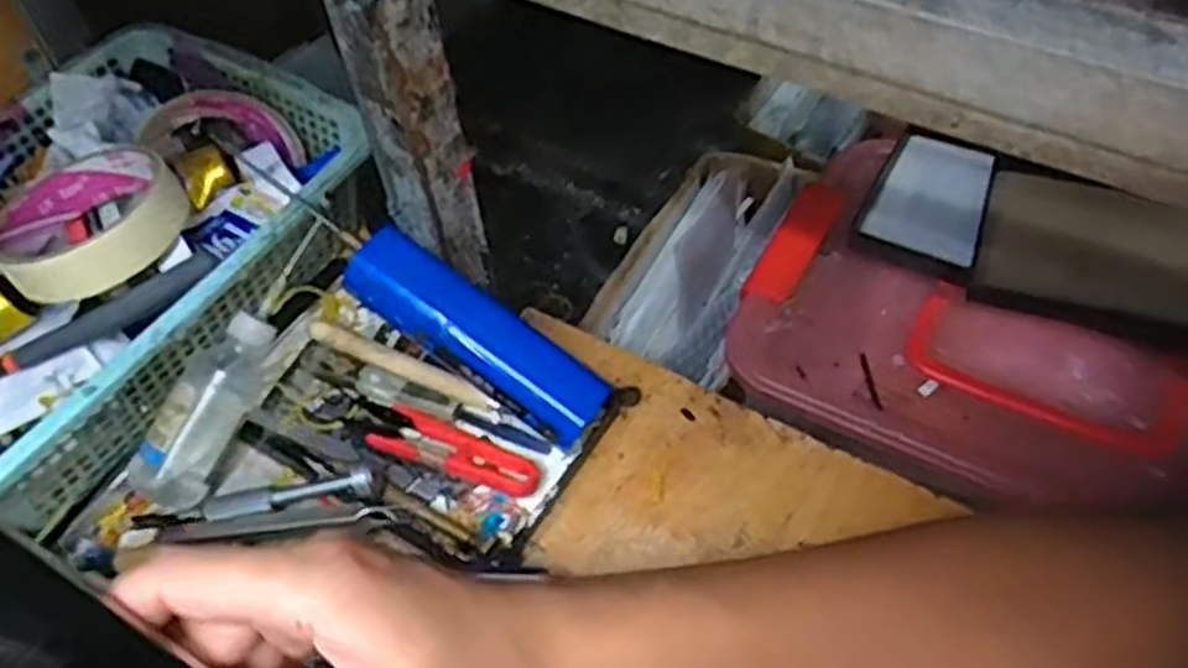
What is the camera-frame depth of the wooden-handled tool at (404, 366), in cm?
47.2
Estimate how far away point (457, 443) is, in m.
0.45
